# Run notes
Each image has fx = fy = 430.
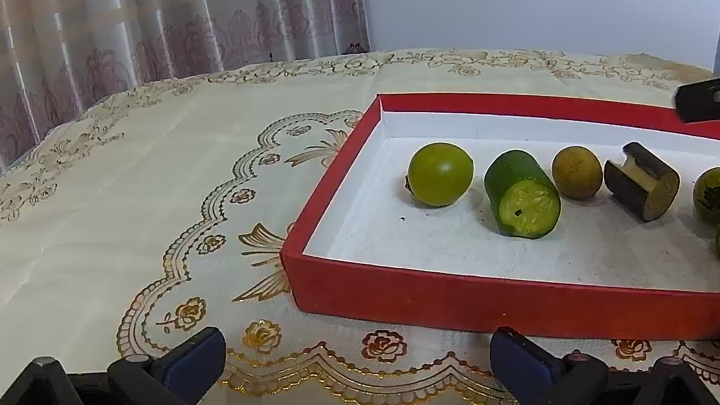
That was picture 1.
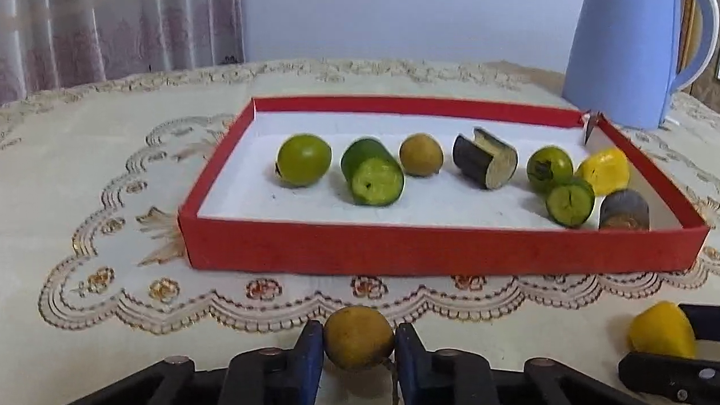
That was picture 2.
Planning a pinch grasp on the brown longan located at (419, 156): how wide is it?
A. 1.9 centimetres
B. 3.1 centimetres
B
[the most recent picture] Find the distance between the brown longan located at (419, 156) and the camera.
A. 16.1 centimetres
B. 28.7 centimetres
B
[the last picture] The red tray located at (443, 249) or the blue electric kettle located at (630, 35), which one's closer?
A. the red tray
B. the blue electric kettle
A
